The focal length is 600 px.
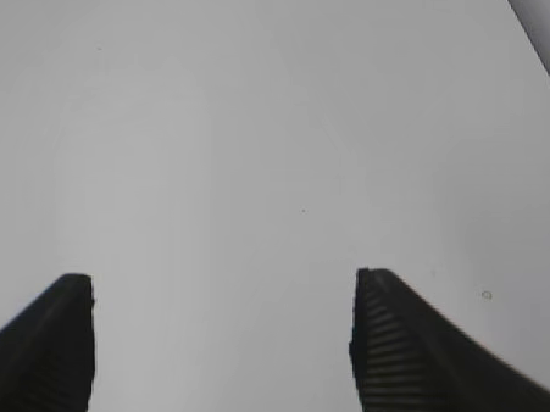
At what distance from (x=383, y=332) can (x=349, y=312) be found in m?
0.276

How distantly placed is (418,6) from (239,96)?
0.203 meters

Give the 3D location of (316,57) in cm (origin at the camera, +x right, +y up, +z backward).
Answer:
(3.5, 12.6, -50.8)

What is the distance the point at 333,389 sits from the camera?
347 millimetres

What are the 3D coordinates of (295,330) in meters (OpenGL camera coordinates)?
(0.012, -0.075, -0.365)

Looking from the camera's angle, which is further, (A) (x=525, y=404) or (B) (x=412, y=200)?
(B) (x=412, y=200)

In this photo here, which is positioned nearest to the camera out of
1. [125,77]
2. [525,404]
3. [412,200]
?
[525,404]

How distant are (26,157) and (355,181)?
0.783ft

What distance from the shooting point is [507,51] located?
53.0 cm

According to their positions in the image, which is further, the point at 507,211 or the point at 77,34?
the point at 77,34

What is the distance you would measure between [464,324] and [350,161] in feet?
0.454

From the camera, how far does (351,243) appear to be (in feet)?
1.327

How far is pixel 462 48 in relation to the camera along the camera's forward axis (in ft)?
1.734

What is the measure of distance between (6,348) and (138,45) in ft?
1.479

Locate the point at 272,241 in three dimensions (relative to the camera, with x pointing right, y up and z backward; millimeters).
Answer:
(-2, -24, -400)

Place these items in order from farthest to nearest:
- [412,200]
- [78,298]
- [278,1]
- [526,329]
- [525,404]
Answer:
[278,1], [412,200], [526,329], [78,298], [525,404]

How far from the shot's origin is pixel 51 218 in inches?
15.56

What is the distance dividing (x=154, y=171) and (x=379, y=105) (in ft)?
0.613

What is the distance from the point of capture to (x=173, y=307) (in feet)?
1.202

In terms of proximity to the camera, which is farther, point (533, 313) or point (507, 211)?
point (507, 211)

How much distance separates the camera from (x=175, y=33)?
51.4cm

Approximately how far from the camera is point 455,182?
17.39 inches

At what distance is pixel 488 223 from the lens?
1.387 ft
